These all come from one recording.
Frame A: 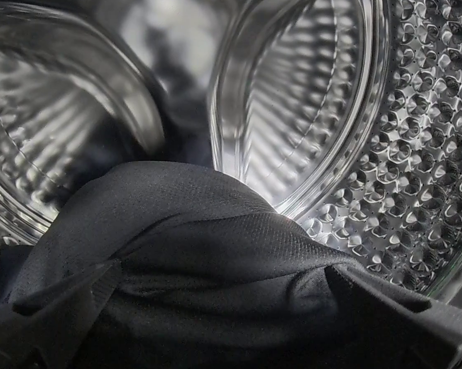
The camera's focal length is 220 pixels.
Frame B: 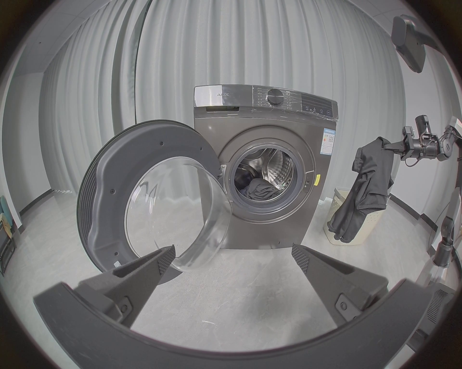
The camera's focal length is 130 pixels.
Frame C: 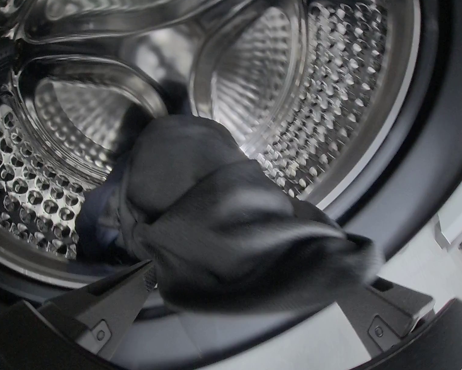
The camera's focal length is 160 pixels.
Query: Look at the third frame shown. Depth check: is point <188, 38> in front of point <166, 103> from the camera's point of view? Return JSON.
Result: {"value": true}
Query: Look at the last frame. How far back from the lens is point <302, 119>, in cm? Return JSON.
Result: {"value_cm": 28.1}
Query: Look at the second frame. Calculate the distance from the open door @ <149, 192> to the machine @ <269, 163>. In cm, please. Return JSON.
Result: {"value_cm": 72.2}
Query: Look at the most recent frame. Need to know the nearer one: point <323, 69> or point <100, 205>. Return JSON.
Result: {"value": "point <100, 205>"}
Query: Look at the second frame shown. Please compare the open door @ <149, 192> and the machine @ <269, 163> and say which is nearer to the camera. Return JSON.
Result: {"value": "open door"}
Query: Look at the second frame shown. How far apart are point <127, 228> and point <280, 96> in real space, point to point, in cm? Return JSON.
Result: {"value_cm": 57.7}
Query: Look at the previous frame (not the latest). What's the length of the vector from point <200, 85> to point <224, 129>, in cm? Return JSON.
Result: {"value_cm": 72.8}
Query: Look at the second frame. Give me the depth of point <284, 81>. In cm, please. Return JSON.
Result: {"value_cm": 75.4}
